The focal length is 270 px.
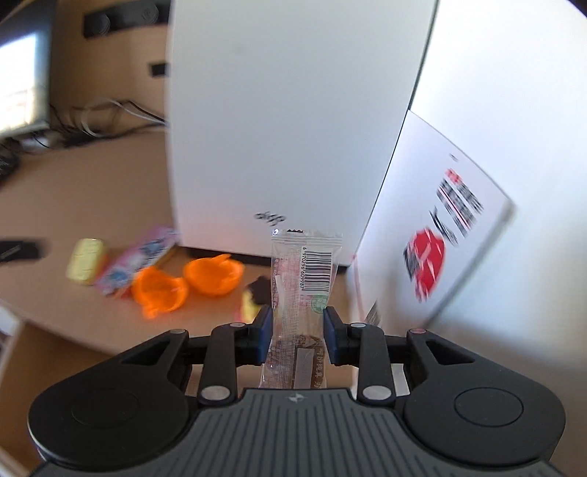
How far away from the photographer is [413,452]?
3.8 cm

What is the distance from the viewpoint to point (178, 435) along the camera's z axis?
41mm

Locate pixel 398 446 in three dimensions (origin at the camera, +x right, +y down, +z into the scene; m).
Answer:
(0.019, 0.037, 0.040)

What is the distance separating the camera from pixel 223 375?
64 millimetres

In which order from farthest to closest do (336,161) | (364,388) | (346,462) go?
(336,161)
(364,388)
(346,462)

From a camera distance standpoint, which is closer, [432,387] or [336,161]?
[432,387]

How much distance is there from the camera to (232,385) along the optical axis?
2.38 inches

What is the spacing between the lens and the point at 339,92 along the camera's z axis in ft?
0.69

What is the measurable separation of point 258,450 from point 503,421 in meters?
0.05

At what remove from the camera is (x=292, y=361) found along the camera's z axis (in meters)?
0.13

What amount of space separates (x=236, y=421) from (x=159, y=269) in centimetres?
32.3

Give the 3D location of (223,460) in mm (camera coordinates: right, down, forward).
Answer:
(-14, 38, 37)

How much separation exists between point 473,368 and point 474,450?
0.03 m

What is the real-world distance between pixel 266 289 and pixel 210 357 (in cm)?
21.5

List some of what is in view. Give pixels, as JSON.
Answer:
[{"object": "clear snack packet", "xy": [305, 290]}, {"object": "yellow block", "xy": [85, 259]}, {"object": "wooden desk", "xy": [92, 191]}, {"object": "pink packet", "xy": [138, 259]}]

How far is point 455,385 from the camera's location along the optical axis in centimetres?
5.5

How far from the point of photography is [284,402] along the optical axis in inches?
2.15

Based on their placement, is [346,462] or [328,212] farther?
[328,212]
